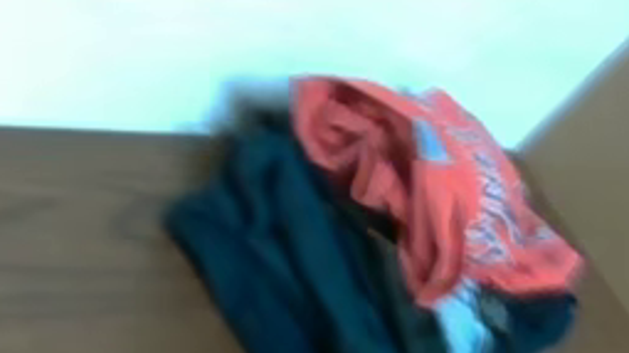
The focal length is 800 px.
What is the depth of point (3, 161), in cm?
53.8
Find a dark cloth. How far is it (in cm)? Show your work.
Location: (277, 253)
Edges: (240, 341), (371, 253)
Apparent size = √((371 - 240)² + (341 - 253)²) = 158 px
Physical size ≈ 10.4 cm
Distance = focal length × physical size / apparent size = 800 × 10.4 / 158 = 52.7 cm
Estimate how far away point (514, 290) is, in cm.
60.2
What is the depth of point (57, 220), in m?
0.531
